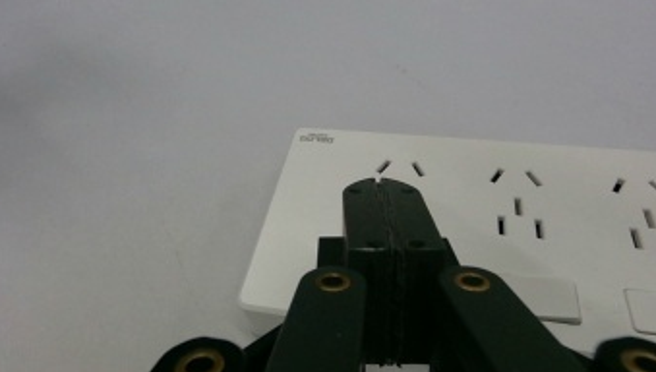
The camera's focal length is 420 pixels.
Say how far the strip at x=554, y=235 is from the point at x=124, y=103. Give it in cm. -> 23.7 cm.
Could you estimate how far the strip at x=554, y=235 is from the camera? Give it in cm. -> 14.2 cm.
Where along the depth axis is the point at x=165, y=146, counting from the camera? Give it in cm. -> 22.6 cm.
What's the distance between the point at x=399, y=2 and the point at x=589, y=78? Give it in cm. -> 13.7 cm.
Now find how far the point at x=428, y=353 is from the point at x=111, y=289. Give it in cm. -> 14.4 cm.
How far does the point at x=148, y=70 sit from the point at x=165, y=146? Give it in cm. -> 7.7 cm.
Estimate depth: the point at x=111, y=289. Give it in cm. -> 17.4 cm.
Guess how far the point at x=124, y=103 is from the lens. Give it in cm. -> 25.3 cm.
